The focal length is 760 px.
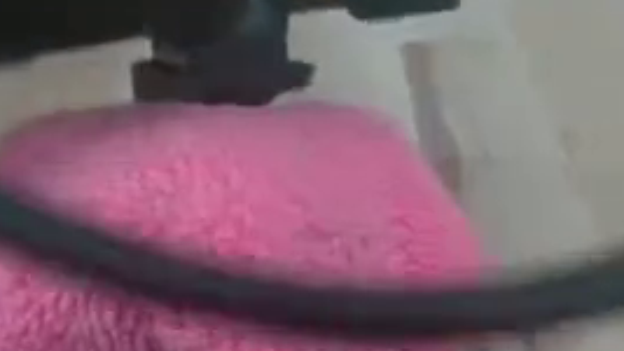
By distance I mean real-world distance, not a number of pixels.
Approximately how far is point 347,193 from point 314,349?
0.025m

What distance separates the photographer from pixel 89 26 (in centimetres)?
10.7

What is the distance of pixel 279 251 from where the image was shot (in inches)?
3.78

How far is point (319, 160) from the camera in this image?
0.107 metres

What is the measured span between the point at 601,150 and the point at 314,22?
10.8 cm

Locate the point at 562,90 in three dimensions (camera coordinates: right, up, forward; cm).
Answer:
(8.3, 2.8, 28.0)

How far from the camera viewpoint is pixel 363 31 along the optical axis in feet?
0.957

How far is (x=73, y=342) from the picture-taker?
3.85 inches

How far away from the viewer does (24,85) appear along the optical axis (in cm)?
27.7

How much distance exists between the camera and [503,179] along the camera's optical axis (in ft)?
0.856

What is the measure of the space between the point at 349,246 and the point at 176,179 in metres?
0.024

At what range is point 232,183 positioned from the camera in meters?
0.099

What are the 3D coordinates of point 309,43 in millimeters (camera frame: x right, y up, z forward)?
(-2, 48, 288)

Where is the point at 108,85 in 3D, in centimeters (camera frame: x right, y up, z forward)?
(-7.6, 3.3, 27.8)

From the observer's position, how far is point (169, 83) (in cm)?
15.8
